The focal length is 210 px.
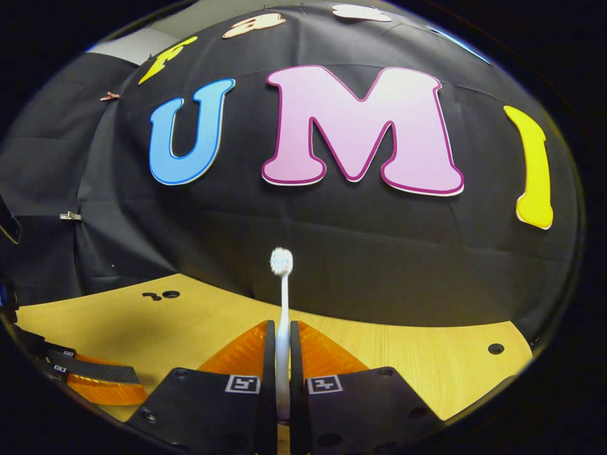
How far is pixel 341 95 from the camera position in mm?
293

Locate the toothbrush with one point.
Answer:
[285,298]

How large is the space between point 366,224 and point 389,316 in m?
0.230

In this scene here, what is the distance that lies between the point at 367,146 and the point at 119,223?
2.769 ft

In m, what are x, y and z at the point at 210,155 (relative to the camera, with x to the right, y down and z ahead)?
(-0.201, -0.185, 0.390)

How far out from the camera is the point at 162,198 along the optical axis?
0.484 metres

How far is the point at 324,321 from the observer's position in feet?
1.325

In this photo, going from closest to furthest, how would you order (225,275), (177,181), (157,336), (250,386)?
1. (250,386)
2. (157,336)
3. (177,181)
4. (225,275)

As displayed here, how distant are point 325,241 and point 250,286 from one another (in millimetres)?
250

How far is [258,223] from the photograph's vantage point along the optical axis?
40.5cm

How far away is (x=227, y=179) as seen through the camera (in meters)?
0.398

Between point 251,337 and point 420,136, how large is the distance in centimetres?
37.7

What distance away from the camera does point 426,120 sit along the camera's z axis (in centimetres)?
25.7

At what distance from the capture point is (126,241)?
55.1cm

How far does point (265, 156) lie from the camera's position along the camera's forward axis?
14.16 inches

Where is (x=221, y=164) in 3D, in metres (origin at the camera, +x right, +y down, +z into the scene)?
(-0.171, -0.155, 0.392)

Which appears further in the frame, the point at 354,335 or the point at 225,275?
the point at 225,275

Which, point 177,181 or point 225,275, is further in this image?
point 225,275
